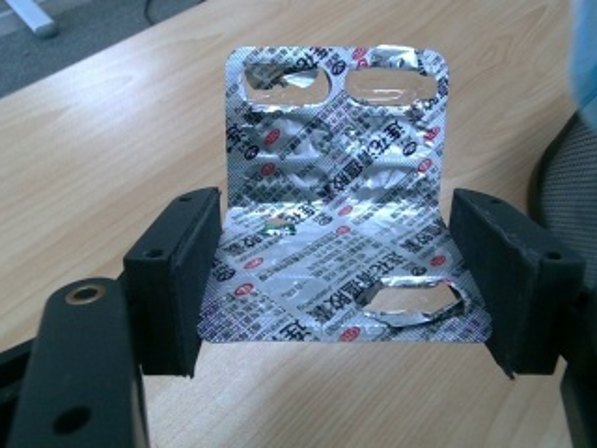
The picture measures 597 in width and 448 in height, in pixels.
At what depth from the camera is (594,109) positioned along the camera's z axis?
0.148 metres

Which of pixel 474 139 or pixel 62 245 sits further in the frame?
pixel 474 139

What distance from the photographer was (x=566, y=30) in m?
0.372

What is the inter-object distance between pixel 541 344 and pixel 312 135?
0.232ft

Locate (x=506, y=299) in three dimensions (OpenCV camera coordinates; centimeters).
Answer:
(4.2, 1.5, 8.0)

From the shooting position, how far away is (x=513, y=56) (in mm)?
348

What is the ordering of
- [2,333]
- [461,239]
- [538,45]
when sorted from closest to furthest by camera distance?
1. [461,239]
2. [2,333]
3. [538,45]

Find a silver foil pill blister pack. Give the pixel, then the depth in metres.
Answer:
[338,196], 0.114 metres

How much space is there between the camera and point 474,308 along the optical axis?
8.7cm

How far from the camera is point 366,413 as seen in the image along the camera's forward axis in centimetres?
20.1

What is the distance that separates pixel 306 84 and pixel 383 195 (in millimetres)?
36

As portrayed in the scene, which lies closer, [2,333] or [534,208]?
[2,333]

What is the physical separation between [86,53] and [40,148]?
1.209 meters

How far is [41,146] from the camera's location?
278mm

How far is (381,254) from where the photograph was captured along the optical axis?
99 mm

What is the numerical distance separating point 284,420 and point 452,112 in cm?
24.8

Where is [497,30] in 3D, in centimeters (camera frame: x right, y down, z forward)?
(18.4, -17.8, 36.7)

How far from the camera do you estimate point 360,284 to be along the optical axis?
0.092m
